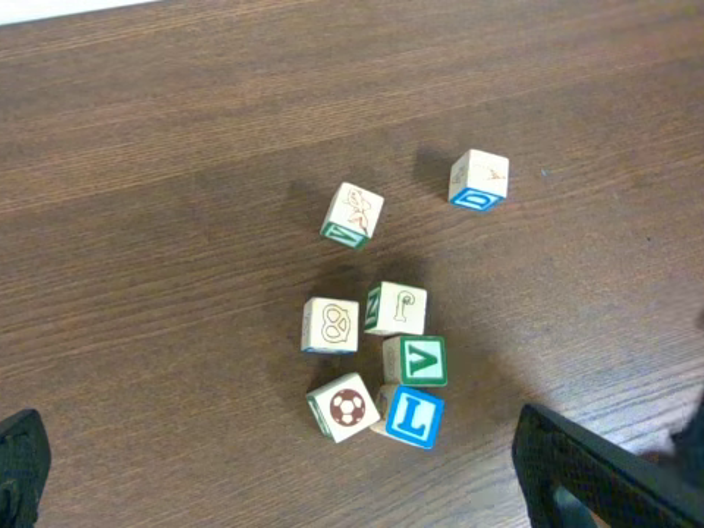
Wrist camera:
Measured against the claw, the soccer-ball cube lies right.
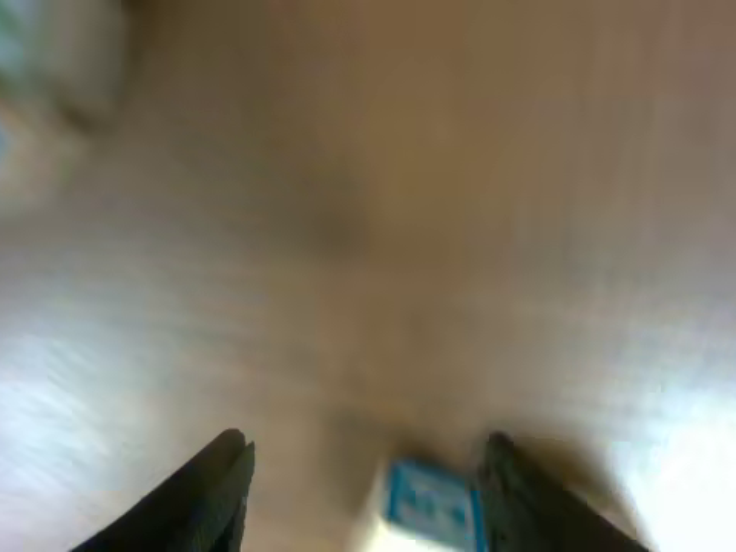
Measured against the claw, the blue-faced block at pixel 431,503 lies right.
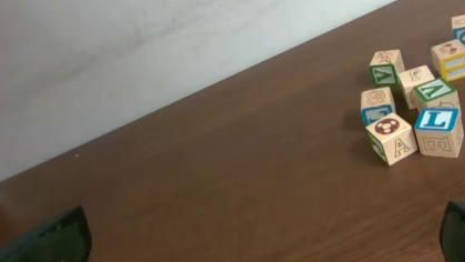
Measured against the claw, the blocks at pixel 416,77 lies right.
